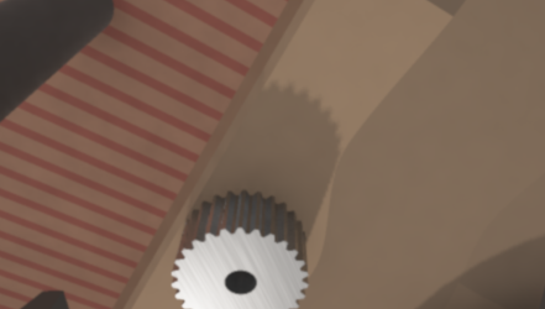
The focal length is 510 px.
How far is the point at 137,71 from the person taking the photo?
0.794 metres

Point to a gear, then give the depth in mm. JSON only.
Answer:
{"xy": [241, 245], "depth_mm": 132}

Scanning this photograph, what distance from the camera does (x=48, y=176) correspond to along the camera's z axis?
0.889m

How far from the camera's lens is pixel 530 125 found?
13.3 cm

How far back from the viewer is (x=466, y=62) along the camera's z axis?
125 millimetres

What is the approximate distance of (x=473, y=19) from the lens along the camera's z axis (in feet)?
0.392

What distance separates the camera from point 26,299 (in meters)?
1.028
